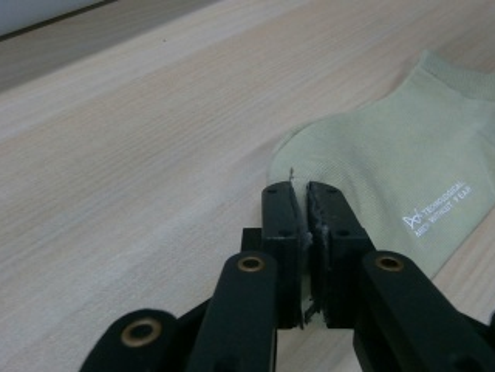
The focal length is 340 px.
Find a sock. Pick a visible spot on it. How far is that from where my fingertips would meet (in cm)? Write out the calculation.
Where the fingertips would meet: pixel (300, 208), depth: about 11.4 cm
Sock: pixel (423, 155), depth: about 17.4 cm
Forward = object depth - fingertip depth = 17.4 - 11.4 = 6.0 cm
Right of the fingertips: about 6.9 cm
Down from the fingertips: about -2.3 cm
Total distance = sqrt(forward^2 + right^2 + down^2) = sqrt(6.0^2 + 6.9^2 + (-2.3)^2) = 9.4 cm
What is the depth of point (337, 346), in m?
0.119
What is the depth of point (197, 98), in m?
0.168
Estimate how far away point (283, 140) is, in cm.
16.0
